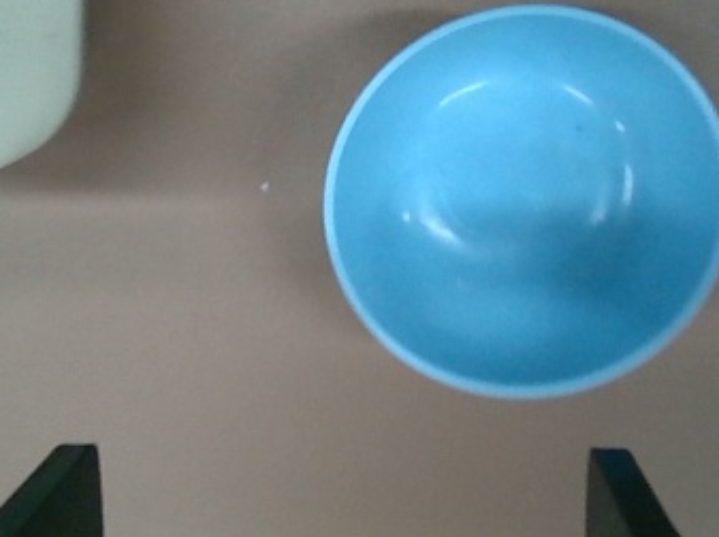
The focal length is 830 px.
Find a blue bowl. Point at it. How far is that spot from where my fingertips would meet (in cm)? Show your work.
Where the fingertips would meet: pixel (343, 496), depth ≈ 16.4 cm
Blue bowl: pixel (528, 205), depth ≈ 31.5 cm
Ahead = object depth - fingertip depth = 31.5 - 16.4 = 15.1 cm
Right of the fingertips ≈ 6.1 cm
Down from the fingertips ≈ -5.4 cm
Straight-line distance = √(ahead² + right² + down²) = √(15.1² + 6.1² + (-5.4)²) = 17.2 cm
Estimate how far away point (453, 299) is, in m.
0.314
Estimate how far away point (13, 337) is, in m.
0.346
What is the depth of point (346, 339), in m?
0.345
